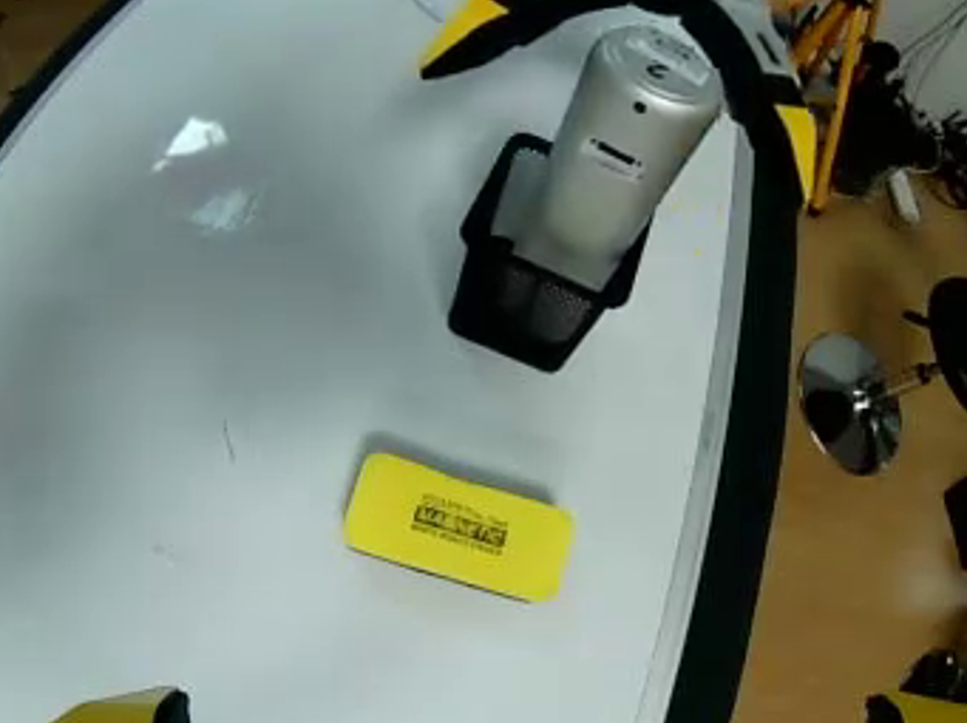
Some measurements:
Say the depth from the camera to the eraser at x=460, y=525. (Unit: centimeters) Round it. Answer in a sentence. The camera sees the eraser at x=460, y=525 at a depth of 29 centimeters.
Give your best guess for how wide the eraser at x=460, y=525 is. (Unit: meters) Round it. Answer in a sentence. Width-wise, the eraser at x=460, y=525 comes in at 0.05 meters.
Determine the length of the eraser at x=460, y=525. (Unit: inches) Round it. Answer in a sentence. Along its longest axis, the eraser at x=460, y=525 measures 4 inches.
